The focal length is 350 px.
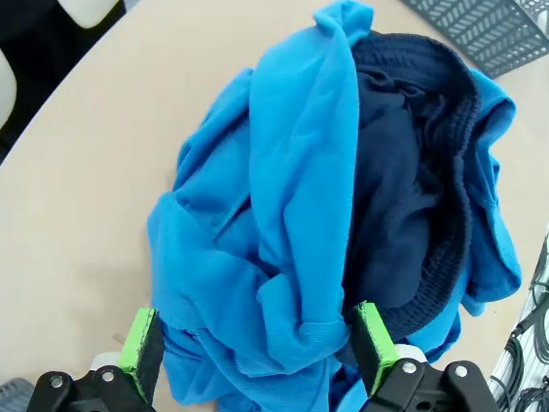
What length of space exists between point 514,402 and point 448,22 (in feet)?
2.330

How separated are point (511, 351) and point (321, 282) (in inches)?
25.34

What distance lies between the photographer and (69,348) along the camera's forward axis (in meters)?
0.259

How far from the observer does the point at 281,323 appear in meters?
0.138

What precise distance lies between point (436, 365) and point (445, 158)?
0.899 feet

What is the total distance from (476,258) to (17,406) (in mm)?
379

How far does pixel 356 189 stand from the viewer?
179 mm

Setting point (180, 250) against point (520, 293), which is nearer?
point (180, 250)

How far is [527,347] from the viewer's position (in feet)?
1.818

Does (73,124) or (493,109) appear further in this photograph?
(73,124)

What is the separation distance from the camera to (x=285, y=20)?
1.129 ft

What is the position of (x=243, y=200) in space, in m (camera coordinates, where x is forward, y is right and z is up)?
(0.181, -0.016, 0.003)

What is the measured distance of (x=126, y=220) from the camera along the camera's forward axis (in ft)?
0.936

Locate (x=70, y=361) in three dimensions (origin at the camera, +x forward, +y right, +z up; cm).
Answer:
(25.7, -18.3, -13.8)

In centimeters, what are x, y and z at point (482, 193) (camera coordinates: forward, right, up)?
(19.3, 12.9, 0.9)

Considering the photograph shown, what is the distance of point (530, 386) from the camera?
0.547 m

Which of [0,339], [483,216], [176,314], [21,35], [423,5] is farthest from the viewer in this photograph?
[423,5]

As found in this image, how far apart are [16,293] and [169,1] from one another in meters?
0.325

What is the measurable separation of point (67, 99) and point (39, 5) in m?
0.149

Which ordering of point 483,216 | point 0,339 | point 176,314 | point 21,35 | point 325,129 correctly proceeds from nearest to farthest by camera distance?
point 325,129 < point 176,314 < point 483,216 < point 0,339 < point 21,35

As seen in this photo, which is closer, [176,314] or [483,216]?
[176,314]

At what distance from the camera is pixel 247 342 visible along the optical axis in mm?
154

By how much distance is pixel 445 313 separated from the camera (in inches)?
9.36
